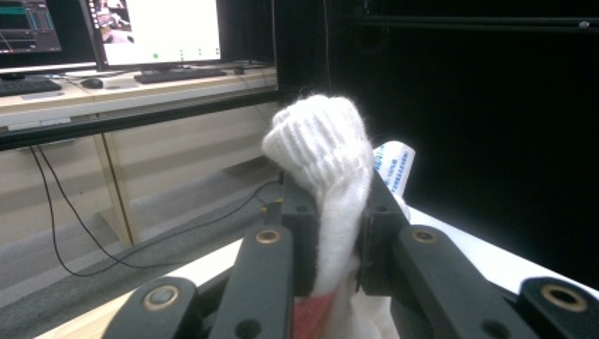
Checking: how far is the cloth near (321,151) from my camera right now?
(A) 0.16 metres (B) 0.08 metres

B

What's the depth to pixel (37,305)?
(A) 1.16 metres (B) 2.73 metres (C) 1.78 metres (D) 4.20 metres

A

is pixel (252,89) further away than 0.8 metres from cam
(A) Yes (B) No

A

How far away from the viewer does pixel (229,88) sit?
(A) 3.32 metres (B) 1.56 metres

B

Depth estimate for pixel (81,321), please.
(A) 0.69 metres (B) 0.39 metres

B

Checking: how far is pixel (425,75) from my camera right now?
(A) 1.26 metres (B) 1.94 metres

A

Give me the range from the camera to pixel (353,85).
(A) 1.01 metres (B) 1.52 metres

B

